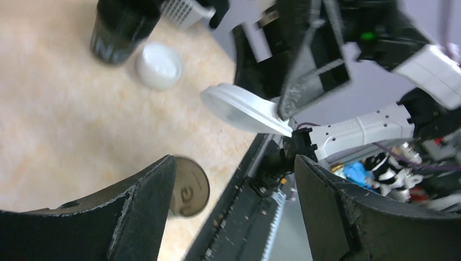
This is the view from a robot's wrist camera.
The gripper needs to line up with the black cup; what side-to-side move does that take (centimeters)? Roughly is fine. 16 centimetres to the left
Check whether the white sip lid seen at (237, 106) sits less than 8.7 centimetres away from the jaw tips. yep
How far in front of the end effector tip, along its axis, is the black cup (centimeters)? Roughly is fine. 28 centimetres
